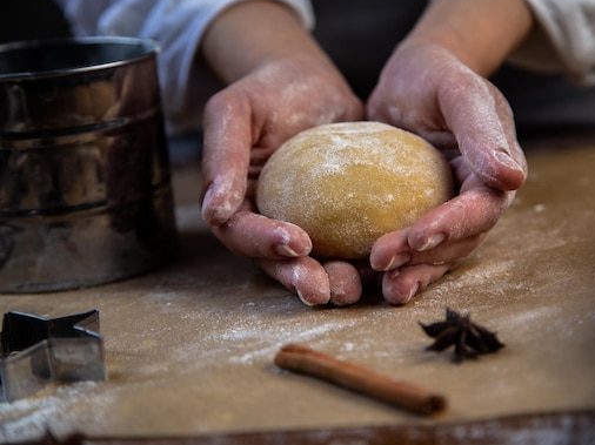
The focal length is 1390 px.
Please tell me the depth of the cinnamon stick as seen from the camera.
A) 121.8 cm
B) 61.2 cm
B
Give the depth of the surface at (388, 329) relative to the camera.
A) 68.0 cm
B) 36.1 cm
A
the surface at (575, 344) or the surface at (109, 109) nearer to camera
A) the surface at (575, 344)
B) the surface at (109, 109)
A
Less than 120 cm from the camera: is that where the star anise is?
A) Yes
B) No
A
Camera distance of the raw dough?
A) 45.8 cm
B) 72.8 cm
B
Now find how far the cinnamon stick at (359, 379) is from the surface at (109, 109).
A) 11.6 cm
B) 7.9 cm
C) 24.5 cm
D) 16.8 cm
C
What's the depth to the surface at (386, 355)?
A) 91.2 cm
B) 65.0 cm
C) 127.9 cm
B
